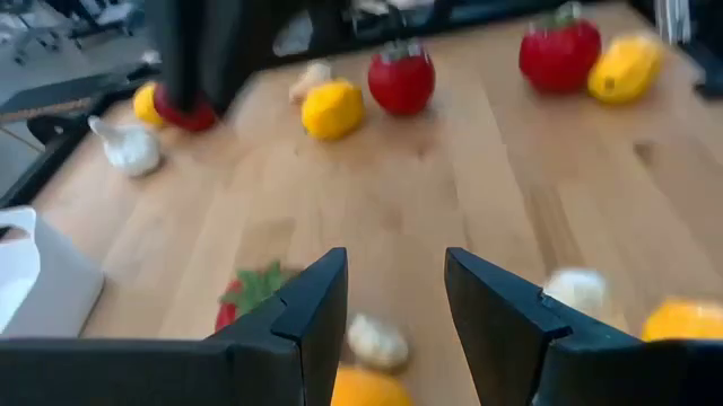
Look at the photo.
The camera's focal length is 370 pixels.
Q1. How long would a straight line from the spot at pixel 503,183 to the spot at pixel 173,52 be?
Options: 0.127 meters | 0.253 meters
A1. 0.253 meters

Q2. How long would a straight line from the spot at pixel 268,46 to the spot at pixel 501,362 be?
Options: 0.063 meters | 0.120 meters
A2. 0.120 meters

Q3. How long would a straight line from the spot at pixel 363,256 to the spot at pixel 368,359 be?
Options: 0.090 meters | 0.132 meters
A3. 0.090 meters

Q4. depth from camera for the spot at pixel 501,362
Options: 0.023 meters | 0.041 meters | 0.074 meters
A4. 0.074 meters

Q5. distance from camera to the spot at pixel 368,359?
Options: 0.112 meters | 0.061 meters | 0.203 meters | 0.034 meters
A5. 0.203 meters

Q6. Looking at this photo, would you say the spot at pixel 268,46 is nearer to the camera than the spot at pixel 363,256?
Options: Yes | No
A6. Yes

Q7. Give me the range from the camera to the spot at pixel 644,86.
Options: 0.213 meters | 0.307 meters
A7. 0.307 meters

